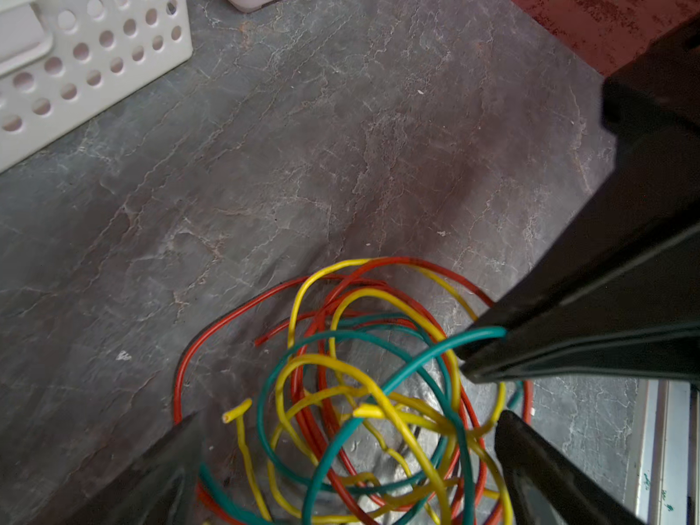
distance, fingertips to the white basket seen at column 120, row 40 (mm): 219
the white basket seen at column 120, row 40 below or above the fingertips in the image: above
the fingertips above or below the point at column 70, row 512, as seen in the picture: above
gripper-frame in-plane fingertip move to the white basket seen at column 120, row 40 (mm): left 127, up 116
